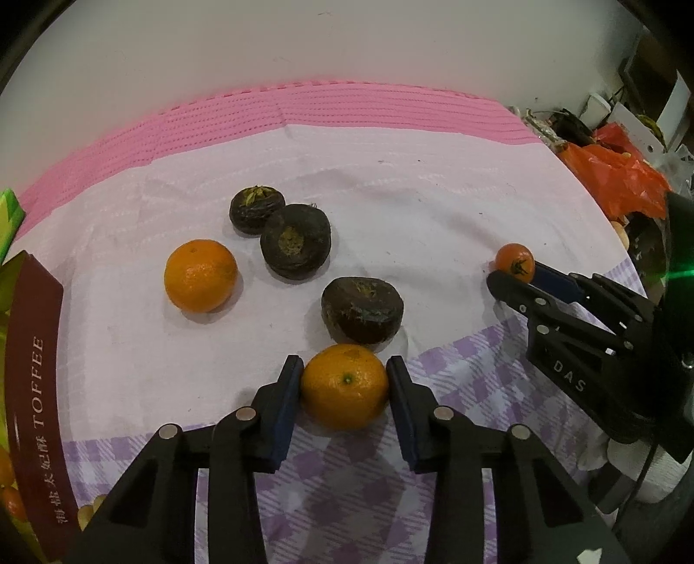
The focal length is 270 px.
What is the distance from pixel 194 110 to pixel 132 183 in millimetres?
152

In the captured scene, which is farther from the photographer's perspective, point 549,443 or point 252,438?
point 549,443

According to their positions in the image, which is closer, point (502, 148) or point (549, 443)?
point (549, 443)

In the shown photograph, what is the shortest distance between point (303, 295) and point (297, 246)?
28mm

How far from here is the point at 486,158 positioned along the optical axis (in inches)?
10.56

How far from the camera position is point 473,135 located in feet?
0.975

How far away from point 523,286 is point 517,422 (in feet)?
0.277

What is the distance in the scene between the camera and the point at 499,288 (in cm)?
15.6

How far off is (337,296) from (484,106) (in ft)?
1.610

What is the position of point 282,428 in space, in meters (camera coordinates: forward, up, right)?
(0.078, -0.044, -0.021)

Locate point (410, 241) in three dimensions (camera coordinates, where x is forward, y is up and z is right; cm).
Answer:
(17.5, 3.6, 4.4)

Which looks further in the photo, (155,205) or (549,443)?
(155,205)

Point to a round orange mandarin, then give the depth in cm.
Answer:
[345,385], 10.1 cm

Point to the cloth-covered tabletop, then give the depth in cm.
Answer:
(433, 217), 19.2 cm

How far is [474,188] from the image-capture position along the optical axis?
22.6cm

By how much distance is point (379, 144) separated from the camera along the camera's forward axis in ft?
0.777

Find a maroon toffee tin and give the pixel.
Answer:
[32,390]

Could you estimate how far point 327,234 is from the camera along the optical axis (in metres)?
0.140

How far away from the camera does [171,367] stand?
117 mm

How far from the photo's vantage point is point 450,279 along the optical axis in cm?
16.6
